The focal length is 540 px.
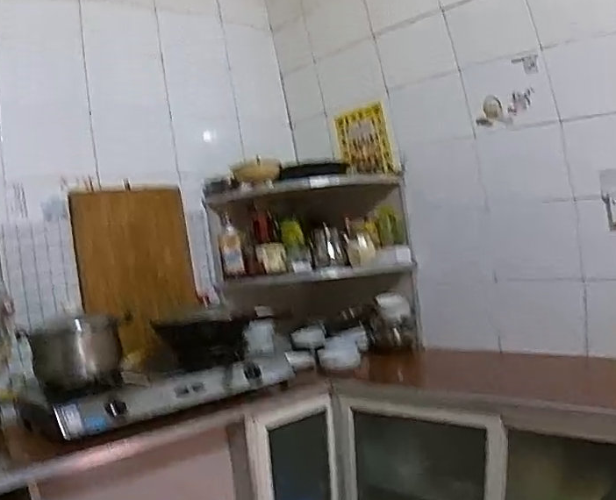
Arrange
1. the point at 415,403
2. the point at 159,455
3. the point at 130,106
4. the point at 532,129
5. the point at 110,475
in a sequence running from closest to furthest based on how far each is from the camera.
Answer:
the point at 110,475 → the point at 159,455 → the point at 415,403 → the point at 532,129 → the point at 130,106

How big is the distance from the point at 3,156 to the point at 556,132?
1738mm

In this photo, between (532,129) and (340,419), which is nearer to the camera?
(340,419)

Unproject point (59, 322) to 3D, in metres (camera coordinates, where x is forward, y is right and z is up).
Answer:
(1.231, -0.613, -0.165)

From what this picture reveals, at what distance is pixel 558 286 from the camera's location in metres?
1.629

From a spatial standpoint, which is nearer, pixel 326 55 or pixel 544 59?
pixel 544 59

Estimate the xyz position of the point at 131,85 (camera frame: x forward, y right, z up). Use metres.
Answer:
(1.878, -0.614, 0.635)

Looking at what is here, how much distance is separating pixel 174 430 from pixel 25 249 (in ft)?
2.589

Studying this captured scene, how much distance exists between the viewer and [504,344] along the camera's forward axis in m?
1.763

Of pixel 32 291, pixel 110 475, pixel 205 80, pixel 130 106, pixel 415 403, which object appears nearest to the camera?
pixel 110 475

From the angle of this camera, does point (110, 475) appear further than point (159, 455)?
No

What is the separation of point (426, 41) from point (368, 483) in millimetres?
1552

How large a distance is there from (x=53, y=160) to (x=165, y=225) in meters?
0.455

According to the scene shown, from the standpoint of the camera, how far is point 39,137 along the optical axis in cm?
159.8

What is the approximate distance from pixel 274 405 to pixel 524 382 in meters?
0.678

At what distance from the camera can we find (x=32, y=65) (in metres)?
1.610

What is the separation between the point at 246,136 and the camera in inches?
87.88

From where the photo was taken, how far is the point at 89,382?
4.116ft

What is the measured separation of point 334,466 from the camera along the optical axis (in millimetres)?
1530

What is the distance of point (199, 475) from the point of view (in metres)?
1.262

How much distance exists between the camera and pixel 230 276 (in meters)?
1.991

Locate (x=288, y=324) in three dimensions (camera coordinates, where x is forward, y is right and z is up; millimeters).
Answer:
(2142, -79, -294)

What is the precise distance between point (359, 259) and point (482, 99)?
732 mm
